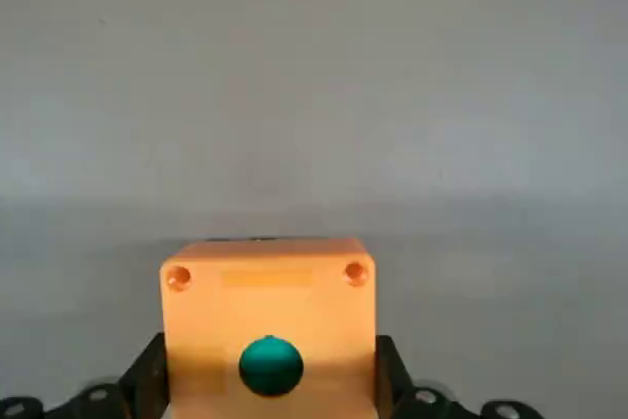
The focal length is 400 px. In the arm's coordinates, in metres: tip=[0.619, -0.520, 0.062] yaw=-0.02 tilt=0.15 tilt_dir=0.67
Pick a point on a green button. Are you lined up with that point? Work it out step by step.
Green button: at (270, 365)
Spot straight below the gripper: (276, 346)
Offset right in the picture ≈ -0.003 m
Offset up in the picture ≈ -0.001 m
Picture right, in the arm's axes = (cos(yaw), sin(yaw)) = (cos(-0.02), sin(-0.02)) = (1.000, -0.020)
Picture up, in the arm's axes = (-sin(yaw), cos(yaw)) = (0.020, 1.000)
Move = offset right * picture right + offset up * picture up = -0.003 * (1.000, -0.020) + (-0.001) * (0.020, 1.000) = (-0.003, -0.001) m
Goal = tip + move = (0.619, -0.520) + (-0.003, -0.001) = (0.616, -0.521) m
Length of the move = sqrt((-0.003)^2 + (-0.001)^2) = 0.003 m
Lined up (within 0.02 m)? 0.003 < 0.02, so yes
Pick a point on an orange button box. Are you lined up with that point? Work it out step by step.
Orange button box: at (268, 303)
Spot straight below the gripper: (276, 346)
Offset right in the picture ≈ -0.003 m
Offset up in the picture ≈ 0.022 m
Picture right, in the arm's axes = (cos(yaw), sin(yaw)) = (cos(-0.02), sin(-0.02)) = (1.000, -0.020)
Picture up, in the arm's axes = (-sin(yaw), cos(yaw)) = (0.020, 1.000)
Move = offset right * picture right + offset up * picture up = -0.003 * (1.000, -0.020) + 0.022 * (0.020, 1.000) = (-0.003, 0.022) m
Goal = tip + move = (0.619, -0.520) + (-0.003, 0.022) = (0.616, -0.498) m
Length of the move = sqrt((-0.003)^2 + 0.022^2) = 0.022 m
Lined up (within 0.02 m)? 0.022 >= 0.02, so no
